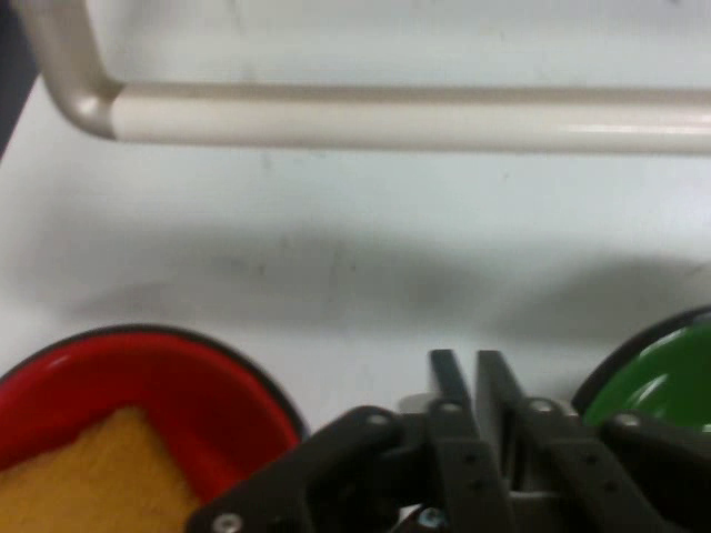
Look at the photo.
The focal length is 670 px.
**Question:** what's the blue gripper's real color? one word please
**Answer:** black

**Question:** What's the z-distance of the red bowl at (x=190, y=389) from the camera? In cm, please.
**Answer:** About 25.6 cm.

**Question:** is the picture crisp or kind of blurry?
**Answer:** it's kind of blurry, with soft edges and not much fine detail.

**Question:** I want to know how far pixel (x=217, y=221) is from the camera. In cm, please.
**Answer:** About 31.3 cm.

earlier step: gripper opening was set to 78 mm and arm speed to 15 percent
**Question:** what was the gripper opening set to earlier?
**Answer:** the gripper opening was set to 78 mm.

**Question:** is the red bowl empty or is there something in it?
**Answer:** it's not empty, there's a yellowish-orange spongy-looking thing in it.

